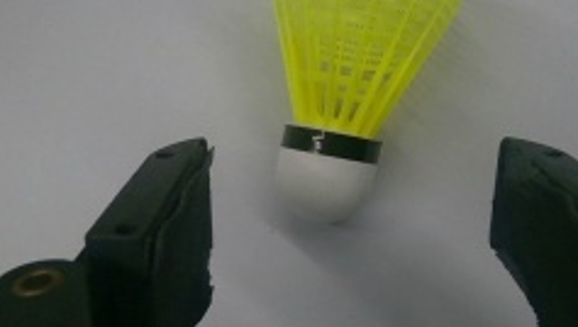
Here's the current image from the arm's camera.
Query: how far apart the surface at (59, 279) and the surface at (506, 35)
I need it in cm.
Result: roughly 14.8 centimetres
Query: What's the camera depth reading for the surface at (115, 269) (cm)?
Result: roughly 6.6 centimetres
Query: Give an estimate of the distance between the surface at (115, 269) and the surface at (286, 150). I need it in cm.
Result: roughly 7.7 centimetres
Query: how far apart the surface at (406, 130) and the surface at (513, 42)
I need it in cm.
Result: roughly 4.5 centimetres
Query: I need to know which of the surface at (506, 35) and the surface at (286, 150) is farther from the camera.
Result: the surface at (506, 35)
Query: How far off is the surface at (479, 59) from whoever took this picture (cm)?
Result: roughly 16.2 centimetres
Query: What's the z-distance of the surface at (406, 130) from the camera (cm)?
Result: roughly 15.9 centimetres
